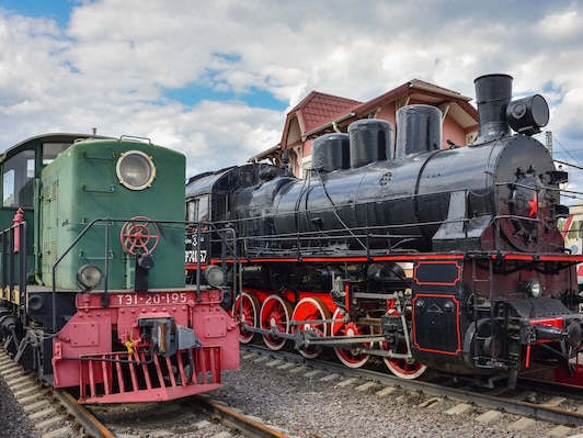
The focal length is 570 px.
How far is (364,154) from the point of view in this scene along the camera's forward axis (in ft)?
32.8

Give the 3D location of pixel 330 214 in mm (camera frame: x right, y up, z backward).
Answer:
(651, 73, -9501)

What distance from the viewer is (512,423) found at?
6.23 m

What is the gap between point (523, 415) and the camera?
6.43 m

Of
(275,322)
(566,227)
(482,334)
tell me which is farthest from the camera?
(566,227)

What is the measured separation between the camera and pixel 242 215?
11.9 m

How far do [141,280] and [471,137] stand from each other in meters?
19.5

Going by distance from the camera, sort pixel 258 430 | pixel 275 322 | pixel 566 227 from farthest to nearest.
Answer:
pixel 566 227 → pixel 275 322 → pixel 258 430

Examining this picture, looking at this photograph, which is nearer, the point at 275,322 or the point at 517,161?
the point at 517,161

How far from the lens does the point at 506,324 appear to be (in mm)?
6618

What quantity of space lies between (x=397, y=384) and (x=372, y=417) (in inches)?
55.3

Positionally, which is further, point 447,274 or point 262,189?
point 262,189

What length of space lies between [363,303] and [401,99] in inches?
561

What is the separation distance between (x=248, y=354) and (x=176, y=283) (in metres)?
3.70

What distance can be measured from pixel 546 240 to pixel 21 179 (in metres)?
7.87

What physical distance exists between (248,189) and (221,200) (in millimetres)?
641

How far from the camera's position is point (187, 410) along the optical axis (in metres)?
6.63

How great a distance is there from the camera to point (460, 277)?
654cm

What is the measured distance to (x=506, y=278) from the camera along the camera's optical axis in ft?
23.2

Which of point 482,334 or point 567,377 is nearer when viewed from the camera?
point 482,334

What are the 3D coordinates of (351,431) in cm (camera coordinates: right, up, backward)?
(64, -226, -604)

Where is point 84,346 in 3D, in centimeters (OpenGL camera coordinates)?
(-219, -135, -612)

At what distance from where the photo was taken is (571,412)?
19.9ft
